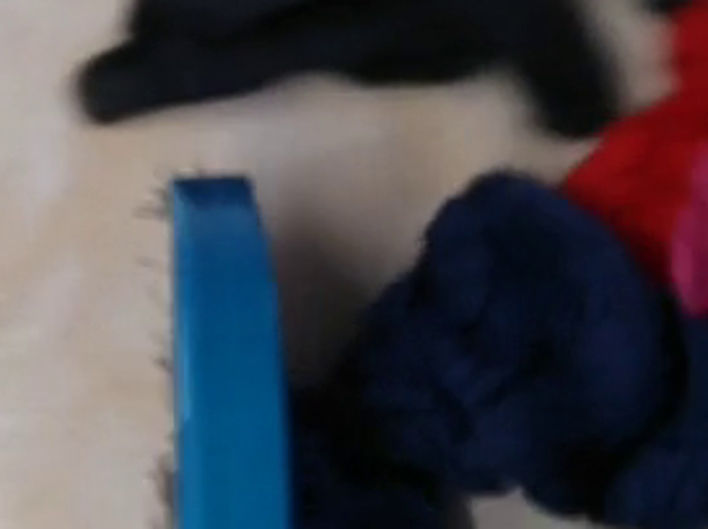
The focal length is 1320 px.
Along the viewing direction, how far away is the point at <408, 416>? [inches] approximately 6.6 inches
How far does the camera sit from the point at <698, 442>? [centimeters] approximately 15.8 centimeters
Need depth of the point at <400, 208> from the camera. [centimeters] approximately 18.3 centimeters
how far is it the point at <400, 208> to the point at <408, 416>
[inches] approximately 1.2 inches
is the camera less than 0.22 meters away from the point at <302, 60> yes
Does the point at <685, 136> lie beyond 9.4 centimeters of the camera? yes
